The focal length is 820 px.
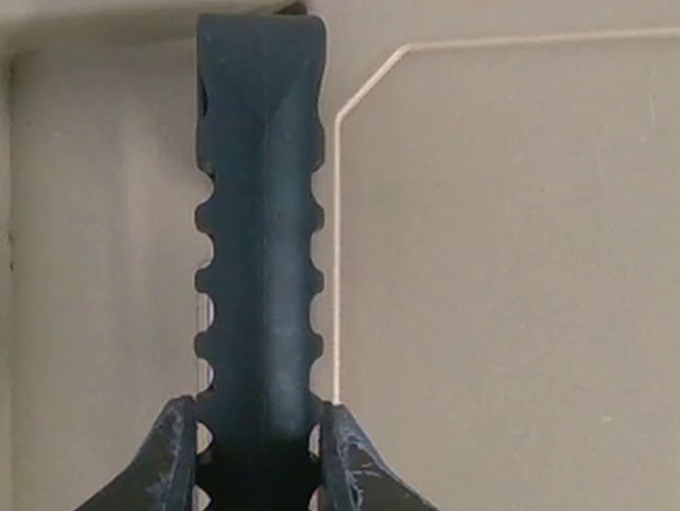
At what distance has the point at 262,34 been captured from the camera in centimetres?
11.9

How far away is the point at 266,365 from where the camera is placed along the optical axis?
113mm

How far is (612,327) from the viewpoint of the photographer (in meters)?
0.151

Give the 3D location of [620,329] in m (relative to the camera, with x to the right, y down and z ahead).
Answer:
(0.050, 0.014, 0.150)

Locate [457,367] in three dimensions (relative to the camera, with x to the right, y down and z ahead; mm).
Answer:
(22, 21, 157)

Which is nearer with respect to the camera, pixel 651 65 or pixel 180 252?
pixel 651 65

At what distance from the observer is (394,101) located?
0.165 metres

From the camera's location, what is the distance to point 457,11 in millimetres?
161

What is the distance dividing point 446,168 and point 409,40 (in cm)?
2.6

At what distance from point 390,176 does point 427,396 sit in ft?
0.142

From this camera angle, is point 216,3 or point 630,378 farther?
point 216,3

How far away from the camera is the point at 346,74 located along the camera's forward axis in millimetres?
165

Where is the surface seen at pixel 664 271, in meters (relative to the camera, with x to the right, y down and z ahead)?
(0.057, 0.003, 0.149)

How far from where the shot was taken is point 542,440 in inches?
6.01

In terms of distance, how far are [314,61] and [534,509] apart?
92mm

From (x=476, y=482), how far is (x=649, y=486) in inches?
1.21

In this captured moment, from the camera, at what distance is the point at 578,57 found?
6.15 inches

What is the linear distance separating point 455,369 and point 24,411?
99 mm

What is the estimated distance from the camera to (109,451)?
17.4 cm

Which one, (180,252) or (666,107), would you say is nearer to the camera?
(666,107)
